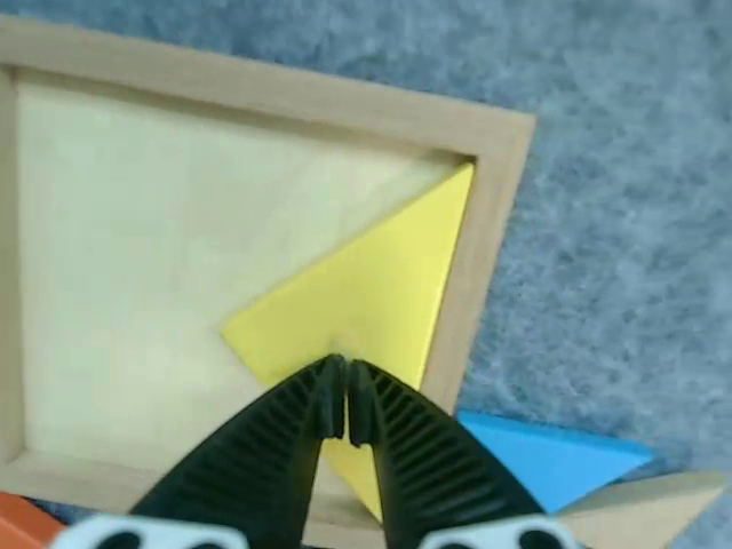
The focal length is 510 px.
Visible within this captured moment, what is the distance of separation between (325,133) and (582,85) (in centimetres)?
5.6

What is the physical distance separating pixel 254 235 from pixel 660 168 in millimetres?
93

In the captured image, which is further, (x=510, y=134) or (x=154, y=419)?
(x=154, y=419)

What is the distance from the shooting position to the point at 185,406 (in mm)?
135

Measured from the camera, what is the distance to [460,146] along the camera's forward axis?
107mm

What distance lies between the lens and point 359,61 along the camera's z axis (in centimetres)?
11.2

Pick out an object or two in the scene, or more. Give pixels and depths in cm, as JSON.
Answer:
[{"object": "light blue triangle", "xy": [548, 456], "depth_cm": 12.8}, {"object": "yellow triangle", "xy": [378, 276], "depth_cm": 11.8}]

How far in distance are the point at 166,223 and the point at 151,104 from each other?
0.027m

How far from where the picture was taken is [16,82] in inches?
4.47

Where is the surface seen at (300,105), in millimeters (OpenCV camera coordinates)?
(-17, -35, 108)

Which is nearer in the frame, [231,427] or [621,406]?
[231,427]

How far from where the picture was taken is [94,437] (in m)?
0.140

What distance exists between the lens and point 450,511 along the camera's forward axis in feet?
0.263

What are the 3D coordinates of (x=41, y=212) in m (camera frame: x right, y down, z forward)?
(-0.080, -0.015, 0.122)

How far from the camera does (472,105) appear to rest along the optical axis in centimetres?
10.6

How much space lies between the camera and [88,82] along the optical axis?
0.372ft

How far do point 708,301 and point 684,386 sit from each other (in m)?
0.023
